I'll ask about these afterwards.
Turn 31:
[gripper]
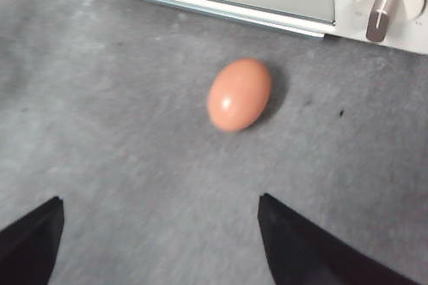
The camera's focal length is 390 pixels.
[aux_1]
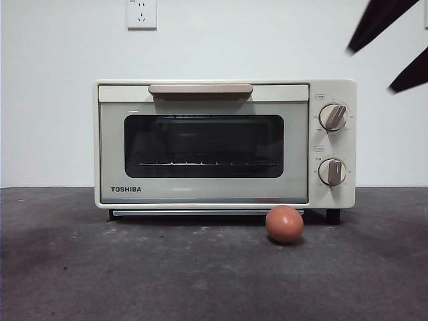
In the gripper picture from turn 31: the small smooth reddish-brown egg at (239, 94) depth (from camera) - 11.1 inches
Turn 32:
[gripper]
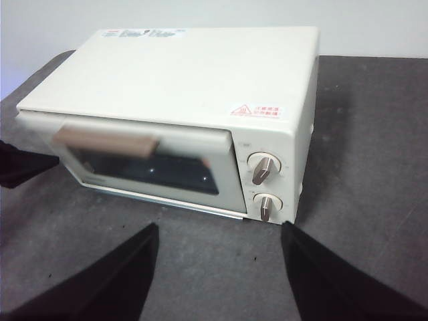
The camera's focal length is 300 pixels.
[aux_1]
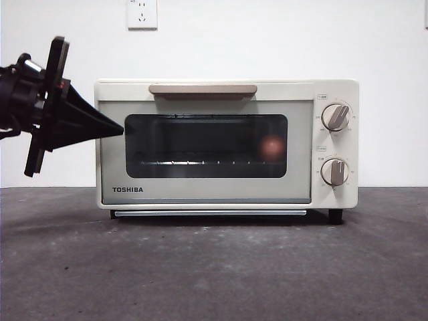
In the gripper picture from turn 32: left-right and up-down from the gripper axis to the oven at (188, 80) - left by 1.5 inches, up by 1.2 inches
